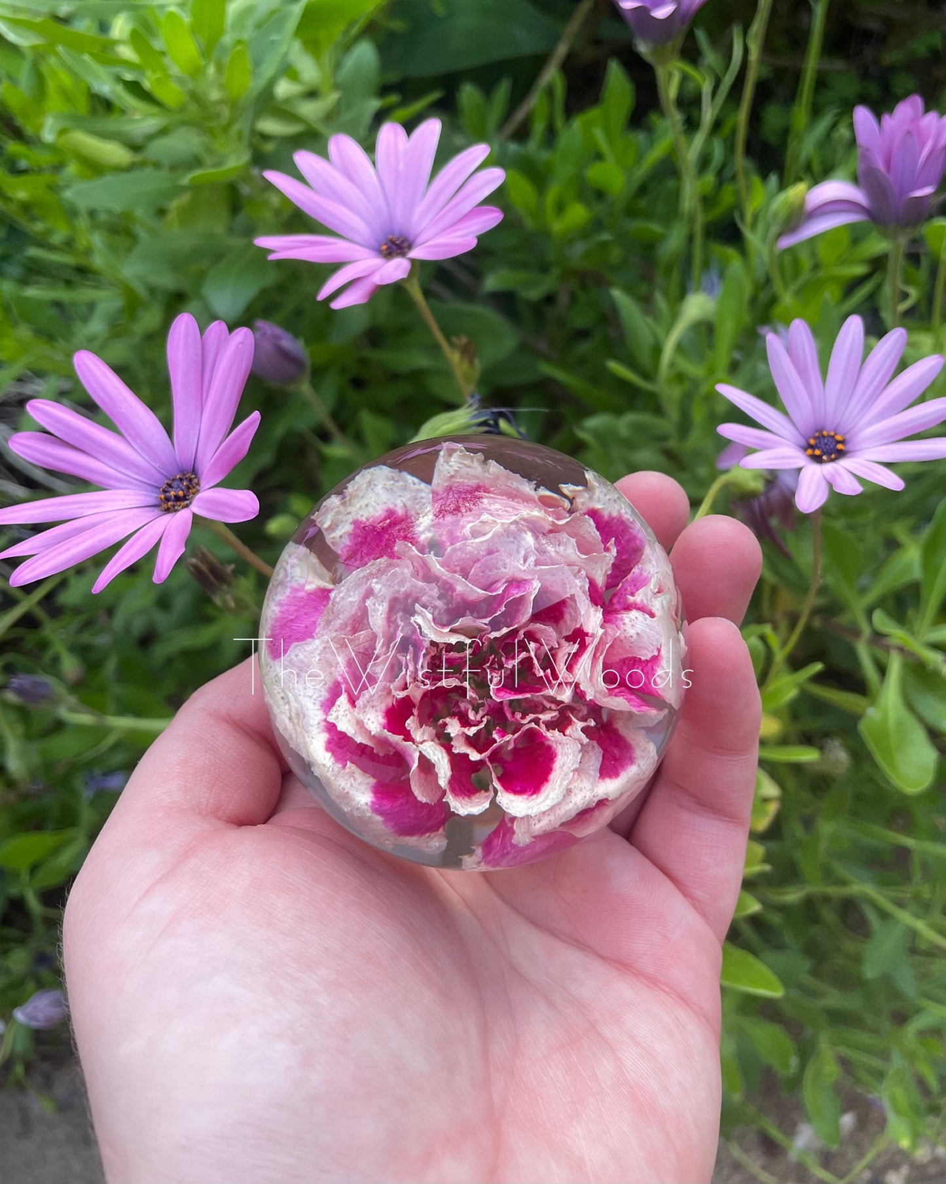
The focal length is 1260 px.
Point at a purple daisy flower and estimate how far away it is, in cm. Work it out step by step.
Position in the image: (386, 207)
Edges: (256, 243), (505, 177)
Size in pixels = sqrt((505 - 256)**2 + (243 - 177)**2) = 258 px
Real size ~ 5.5 cm
Distance from the camera = focal length * real size / size in pixels = 1260 * 5.5 / 258 = 26.9 cm
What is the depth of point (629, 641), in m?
0.23
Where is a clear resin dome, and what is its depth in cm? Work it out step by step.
Position in the image: (474, 652)
Edges: (470, 436), (477, 866)
Size in pixels = sqrt((477 - 470)**2 + (866 - 436)**2) = 430 px
Real size ~ 7.8 cm
Distance from the camera = focal length * real size / size in pixels = 1260 * 7.8 / 430 = 22.9 cm
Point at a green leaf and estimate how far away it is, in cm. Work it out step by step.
Position in the image: (899, 735)
Edges: (890, 655), (914, 792)
Size in pixels = sqrt((914 - 890)**2 + (792 - 655)**2) = 139 px
Real size ~ 3.1 cm
Distance from the camera = focal length * real size / size in pixels = 1260 * 3.1 / 139 = 28.1 cm
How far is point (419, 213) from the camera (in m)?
0.27
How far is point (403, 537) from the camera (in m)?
0.24
